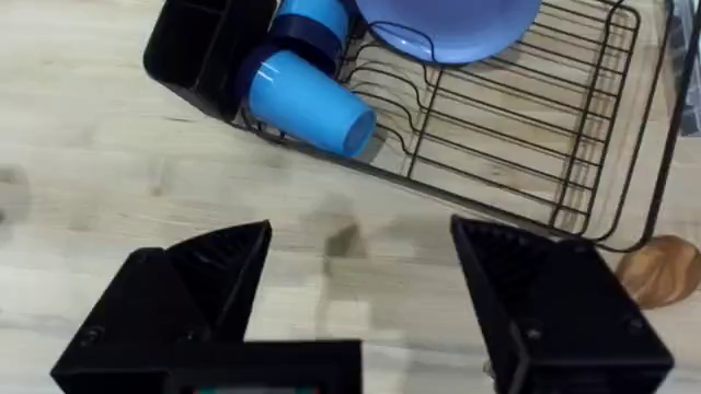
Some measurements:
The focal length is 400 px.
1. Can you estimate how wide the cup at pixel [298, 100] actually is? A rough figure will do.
approximately 0.06 meters
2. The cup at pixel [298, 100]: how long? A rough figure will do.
approximately 0.13 meters
